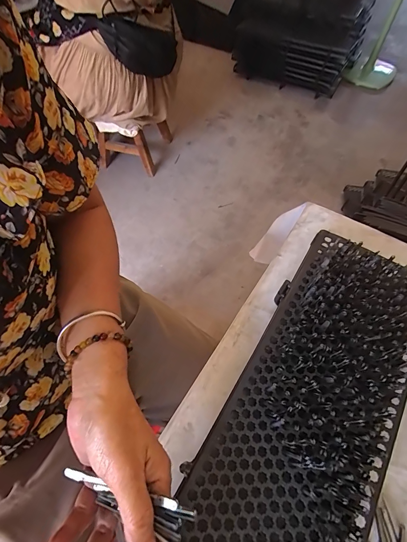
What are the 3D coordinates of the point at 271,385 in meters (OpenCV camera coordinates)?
(0.066, 0.111, 0.282)

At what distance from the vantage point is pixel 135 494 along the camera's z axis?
19.4 centimetres

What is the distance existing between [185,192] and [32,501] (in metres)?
1.148

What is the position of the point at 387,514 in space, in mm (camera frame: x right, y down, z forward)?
(179, 237, 284)

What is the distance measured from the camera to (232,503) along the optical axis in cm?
23.7

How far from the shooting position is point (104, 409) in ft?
0.695

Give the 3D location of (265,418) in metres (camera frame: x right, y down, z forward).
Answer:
(0.057, 0.135, 0.268)

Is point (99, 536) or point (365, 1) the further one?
point (365, 1)

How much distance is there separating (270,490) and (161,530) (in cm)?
9.4

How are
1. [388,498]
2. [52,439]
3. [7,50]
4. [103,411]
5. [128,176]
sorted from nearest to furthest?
1. [7,50]
2. [103,411]
3. [388,498]
4. [52,439]
5. [128,176]

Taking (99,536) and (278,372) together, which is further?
(278,372)

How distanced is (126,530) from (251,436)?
4.66 inches

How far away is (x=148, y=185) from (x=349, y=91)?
149.2 centimetres

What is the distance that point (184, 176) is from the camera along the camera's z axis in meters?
1.333

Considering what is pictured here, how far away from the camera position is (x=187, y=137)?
1.466 metres

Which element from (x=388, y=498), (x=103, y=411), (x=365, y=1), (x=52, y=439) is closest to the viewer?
(x=103, y=411)

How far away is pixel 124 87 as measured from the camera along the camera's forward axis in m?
0.980

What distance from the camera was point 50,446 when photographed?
0.336 metres

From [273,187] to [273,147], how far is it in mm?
254

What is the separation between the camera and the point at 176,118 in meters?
1.544

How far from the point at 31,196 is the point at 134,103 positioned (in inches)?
40.19

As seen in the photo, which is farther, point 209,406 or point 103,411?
point 209,406

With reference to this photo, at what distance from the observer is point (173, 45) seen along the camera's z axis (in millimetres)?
996
